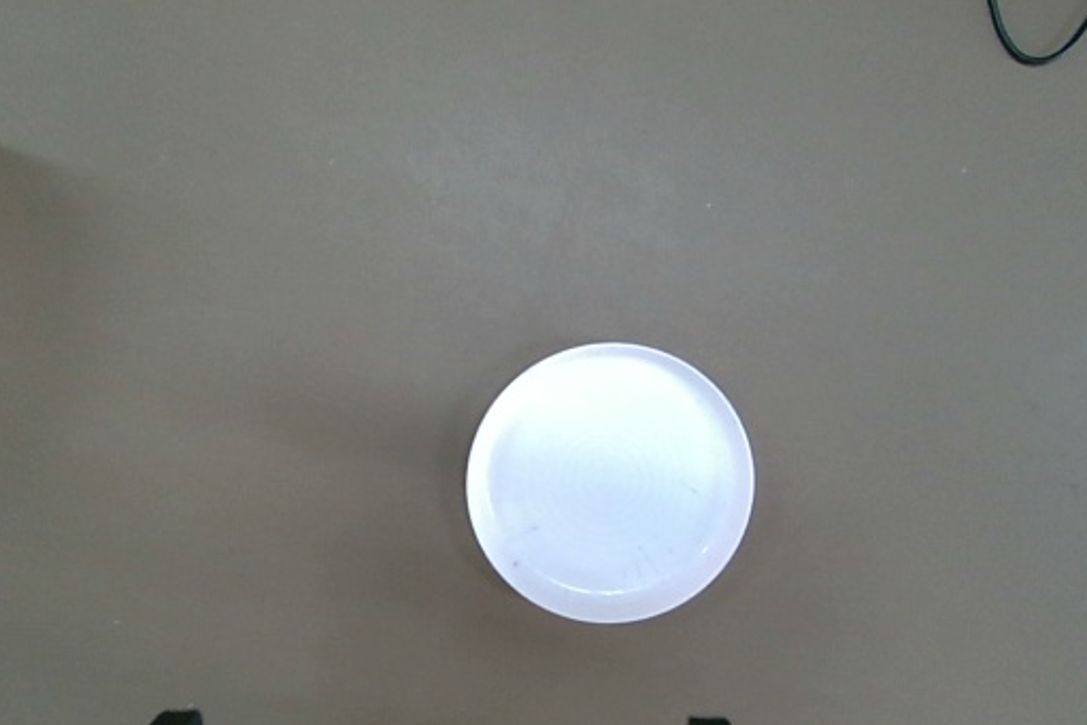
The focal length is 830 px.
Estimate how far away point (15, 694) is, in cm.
58.8
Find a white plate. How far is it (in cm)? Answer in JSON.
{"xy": [609, 485], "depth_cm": 54.8}
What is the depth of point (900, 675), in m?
0.57
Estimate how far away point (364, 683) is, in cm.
57.9
